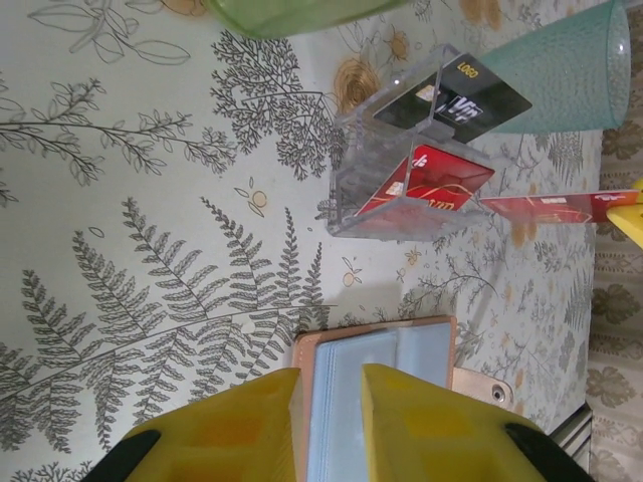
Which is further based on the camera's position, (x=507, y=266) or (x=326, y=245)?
(x=507, y=266)

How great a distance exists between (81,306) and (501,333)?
1.190 feet

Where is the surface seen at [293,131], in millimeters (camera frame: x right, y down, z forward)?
(-15, -54, 190)

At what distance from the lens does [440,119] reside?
0.217 metres

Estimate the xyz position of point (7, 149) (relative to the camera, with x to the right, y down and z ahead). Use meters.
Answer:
(-0.094, -0.027, 0.115)

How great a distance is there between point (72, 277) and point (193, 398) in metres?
0.068

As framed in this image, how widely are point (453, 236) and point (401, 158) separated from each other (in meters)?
0.134

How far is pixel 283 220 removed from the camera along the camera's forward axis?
0.188m

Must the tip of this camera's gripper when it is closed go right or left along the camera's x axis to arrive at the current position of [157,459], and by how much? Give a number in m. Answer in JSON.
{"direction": "left", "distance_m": 0.026}

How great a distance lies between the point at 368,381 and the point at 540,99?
248 mm

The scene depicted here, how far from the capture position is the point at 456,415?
0.068 metres

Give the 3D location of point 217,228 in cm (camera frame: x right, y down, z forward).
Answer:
(-4.5, -0.6, 16.4)

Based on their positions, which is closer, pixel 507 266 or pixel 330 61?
pixel 330 61

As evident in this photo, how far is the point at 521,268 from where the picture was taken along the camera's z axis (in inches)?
16.21

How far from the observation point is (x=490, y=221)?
0.352 meters

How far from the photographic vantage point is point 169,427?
0.065 meters

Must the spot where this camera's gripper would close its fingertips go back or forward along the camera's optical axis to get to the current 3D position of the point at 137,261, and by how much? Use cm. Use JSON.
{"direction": "forward", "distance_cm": 4.8}

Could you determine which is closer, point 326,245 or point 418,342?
point 326,245

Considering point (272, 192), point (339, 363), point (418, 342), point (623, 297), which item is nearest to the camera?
point (272, 192)

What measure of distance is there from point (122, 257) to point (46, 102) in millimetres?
54

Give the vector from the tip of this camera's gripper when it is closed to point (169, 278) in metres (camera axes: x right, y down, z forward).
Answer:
(-0.062, -0.020, 0.056)

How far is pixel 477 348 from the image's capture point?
343mm

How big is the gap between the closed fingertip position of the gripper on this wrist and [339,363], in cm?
11.4

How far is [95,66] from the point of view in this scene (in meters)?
0.130

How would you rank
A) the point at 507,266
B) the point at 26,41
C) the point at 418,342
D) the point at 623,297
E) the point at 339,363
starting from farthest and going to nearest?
the point at 623,297 > the point at 507,266 > the point at 418,342 > the point at 339,363 > the point at 26,41

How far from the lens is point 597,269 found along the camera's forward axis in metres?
0.677

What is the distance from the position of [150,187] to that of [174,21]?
0.210 ft
